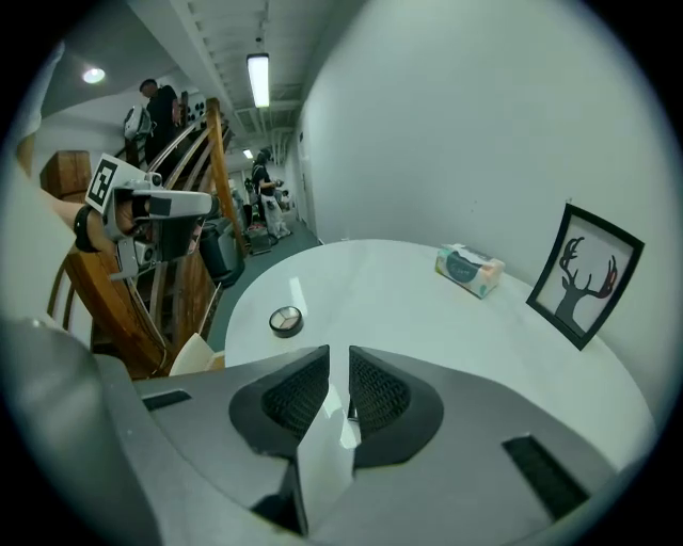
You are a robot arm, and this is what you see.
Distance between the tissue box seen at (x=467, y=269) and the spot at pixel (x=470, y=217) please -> 251 millimetres
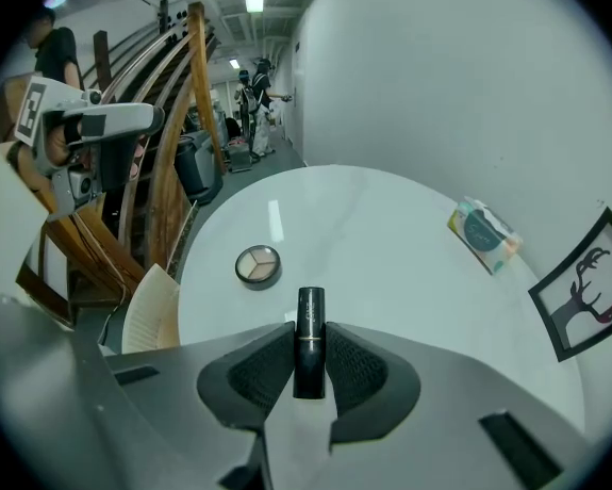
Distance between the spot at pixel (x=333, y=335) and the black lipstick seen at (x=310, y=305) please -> 27 millimetres
